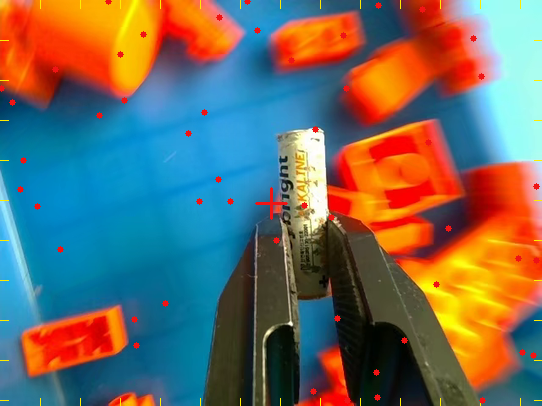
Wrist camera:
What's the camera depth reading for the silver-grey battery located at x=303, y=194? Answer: 4 inches, roughly.
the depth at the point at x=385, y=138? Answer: About 6 inches from the camera.
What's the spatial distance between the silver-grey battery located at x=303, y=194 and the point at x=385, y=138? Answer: Roughly 3 inches in a straight line.
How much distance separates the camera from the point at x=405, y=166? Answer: The camera is 6 inches from the point at x=405, y=166.
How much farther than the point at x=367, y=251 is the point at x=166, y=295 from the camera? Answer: The point at x=166, y=295 sits 3 inches further back.
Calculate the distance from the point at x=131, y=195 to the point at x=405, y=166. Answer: It comes to 5 inches.
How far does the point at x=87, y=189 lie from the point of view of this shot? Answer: Estimated at 6 inches.
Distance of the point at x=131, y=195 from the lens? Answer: 6 inches from the camera.
